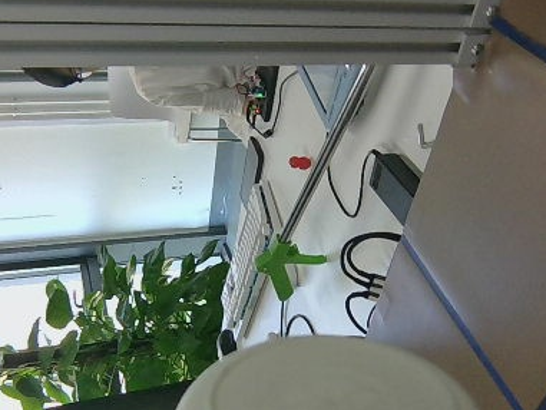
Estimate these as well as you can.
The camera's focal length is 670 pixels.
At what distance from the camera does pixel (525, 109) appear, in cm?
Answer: Seen from the camera, pixel (525, 109) lies at a depth of 51.8 cm.
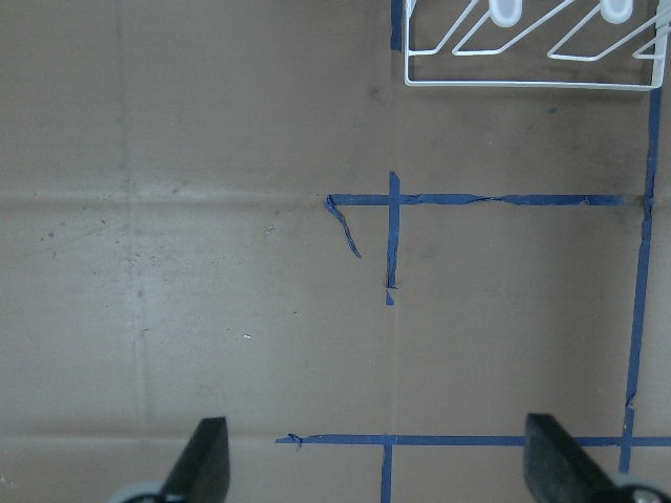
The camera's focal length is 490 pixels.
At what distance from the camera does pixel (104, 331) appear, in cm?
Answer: Seen from the camera, pixel (104, 331) lies at a depth of 48.0 cm.
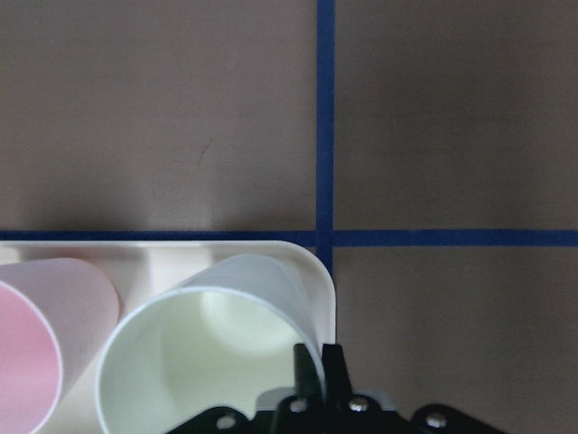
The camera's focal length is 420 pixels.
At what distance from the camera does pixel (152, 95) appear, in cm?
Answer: Seen from the camera, pixel (152, 95) lies at a depth of 23.8 cm.
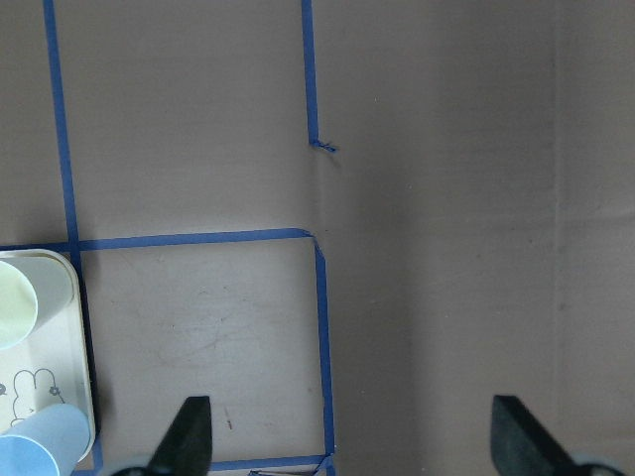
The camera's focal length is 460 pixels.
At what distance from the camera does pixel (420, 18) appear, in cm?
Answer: Seen from the camera, pixel (420, 18) lies at a depth of 43.6 cm.
